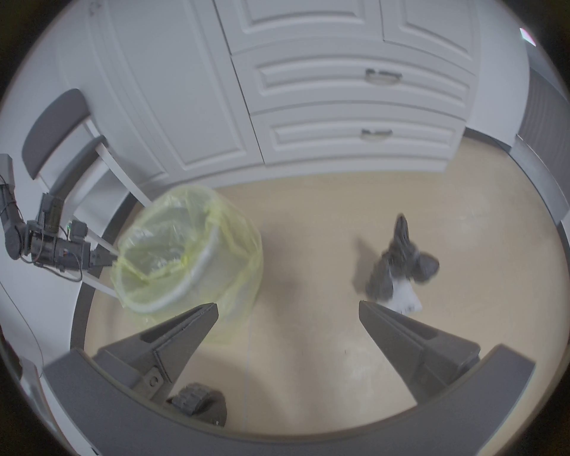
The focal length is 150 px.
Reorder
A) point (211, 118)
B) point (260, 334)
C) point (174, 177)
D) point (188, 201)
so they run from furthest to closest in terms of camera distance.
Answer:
1. point (174, 177)
2. point (211, 118)
3. point (260, 334)
4. point (188, 201)

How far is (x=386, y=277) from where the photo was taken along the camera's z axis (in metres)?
0.235

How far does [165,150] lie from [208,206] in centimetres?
53.9

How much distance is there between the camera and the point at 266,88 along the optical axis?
1.081 feet

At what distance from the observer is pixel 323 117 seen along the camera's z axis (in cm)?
39.3

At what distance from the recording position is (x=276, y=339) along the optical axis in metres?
0.295

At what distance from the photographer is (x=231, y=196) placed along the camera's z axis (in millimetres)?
605

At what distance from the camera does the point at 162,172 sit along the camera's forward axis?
0.565 metres

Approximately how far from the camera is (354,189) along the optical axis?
507mm

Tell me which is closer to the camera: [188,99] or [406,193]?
[188,99]

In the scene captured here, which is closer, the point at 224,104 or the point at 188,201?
the point at 188,201

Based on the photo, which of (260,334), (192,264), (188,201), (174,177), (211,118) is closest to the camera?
(192,264)

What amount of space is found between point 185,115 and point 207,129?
9.3 centimetres

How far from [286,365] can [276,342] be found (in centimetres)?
5.6

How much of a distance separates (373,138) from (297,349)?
0.638 m

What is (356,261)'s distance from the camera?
0.365 m

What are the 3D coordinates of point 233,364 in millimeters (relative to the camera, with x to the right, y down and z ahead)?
(-119, 313, 270)

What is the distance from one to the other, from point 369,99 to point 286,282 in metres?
0.558

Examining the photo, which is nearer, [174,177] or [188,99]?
[188,99]

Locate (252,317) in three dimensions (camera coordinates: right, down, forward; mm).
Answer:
(-76, 213, 333)

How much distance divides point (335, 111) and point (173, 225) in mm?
510

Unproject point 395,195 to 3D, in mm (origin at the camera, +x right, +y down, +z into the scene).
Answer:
(385, -113, 458)

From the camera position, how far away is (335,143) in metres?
0.464
